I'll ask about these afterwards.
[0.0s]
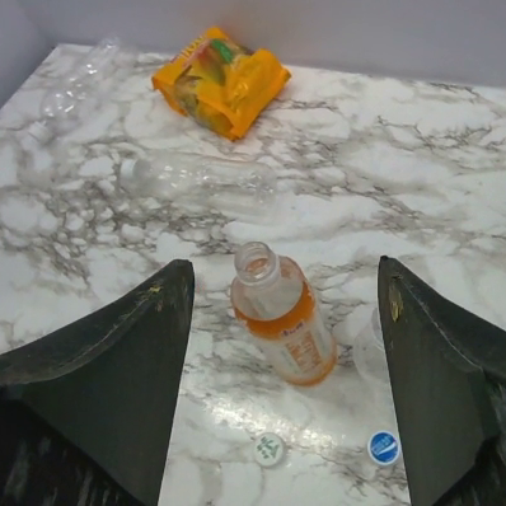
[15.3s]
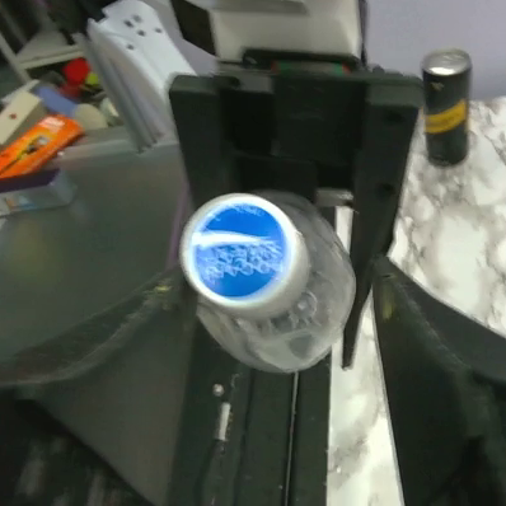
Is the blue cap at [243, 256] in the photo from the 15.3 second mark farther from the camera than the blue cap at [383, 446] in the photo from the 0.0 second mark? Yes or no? no
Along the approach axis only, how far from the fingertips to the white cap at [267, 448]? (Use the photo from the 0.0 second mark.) 45 millimetres
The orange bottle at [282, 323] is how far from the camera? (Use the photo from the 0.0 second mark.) 359 millimetres
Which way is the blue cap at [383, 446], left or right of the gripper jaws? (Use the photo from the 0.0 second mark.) right
